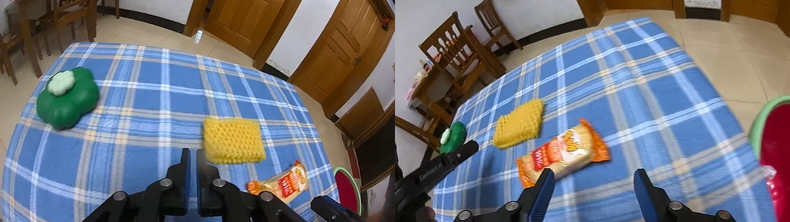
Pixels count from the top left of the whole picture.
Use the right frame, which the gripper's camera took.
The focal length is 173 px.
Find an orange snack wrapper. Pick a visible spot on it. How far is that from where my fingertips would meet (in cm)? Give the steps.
Where the fingertips would meet: pixel (596, 175), depth ~ 12.9 cm
Orange snack wrapper: pixel (563, 156), depth ~ 15.4 cm
Forward = object depth - fingertip depth = 15.4 - 12.9 = 2.5 cm
Right of the fingertips ~ -3.0 cm
Down from the fingertips ~ -1.0 cm
Total distance = sqrt(forward**2 + right**2 + down**2) = sqrt(2.5**2 + (-3.0)**2 + (-1.0)**2) = 4.0 cm
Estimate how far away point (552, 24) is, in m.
1.646
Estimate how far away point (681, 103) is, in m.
0.162
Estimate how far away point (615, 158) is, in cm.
15.8
